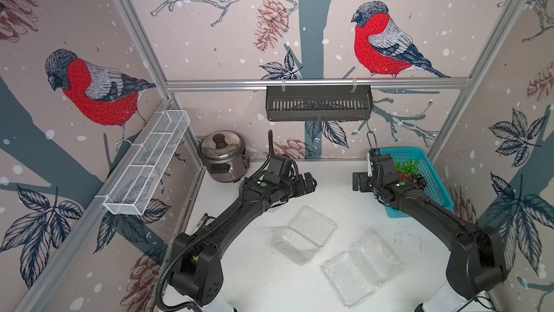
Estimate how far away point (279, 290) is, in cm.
83.4
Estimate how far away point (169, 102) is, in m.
0.970
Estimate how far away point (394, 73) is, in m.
0.949
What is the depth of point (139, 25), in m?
0.786
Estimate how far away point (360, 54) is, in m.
0.897
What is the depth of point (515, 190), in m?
0.731
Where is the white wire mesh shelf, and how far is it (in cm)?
(132, 195), 71.0 cm
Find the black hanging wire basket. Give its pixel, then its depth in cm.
(291, 103), 108.6 cm
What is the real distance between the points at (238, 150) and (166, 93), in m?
0.354
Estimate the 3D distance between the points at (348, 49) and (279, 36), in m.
0.254
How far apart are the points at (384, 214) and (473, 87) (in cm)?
60.8
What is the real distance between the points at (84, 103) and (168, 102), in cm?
35.7
